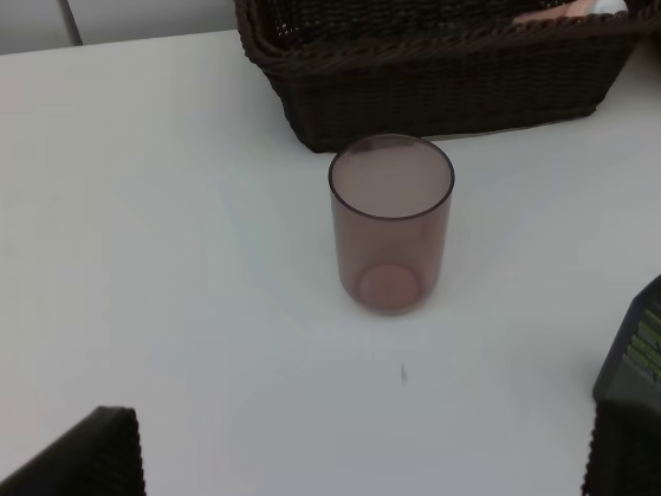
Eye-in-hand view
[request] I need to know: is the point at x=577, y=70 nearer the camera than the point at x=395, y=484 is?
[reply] Nope.
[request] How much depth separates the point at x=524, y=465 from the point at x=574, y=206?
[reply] 12 centimeters.
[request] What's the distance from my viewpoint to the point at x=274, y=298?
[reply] 47 centimeters.
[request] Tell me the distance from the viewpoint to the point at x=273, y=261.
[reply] 49 centimeters.
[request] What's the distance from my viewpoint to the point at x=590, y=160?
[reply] 54 centimeters.
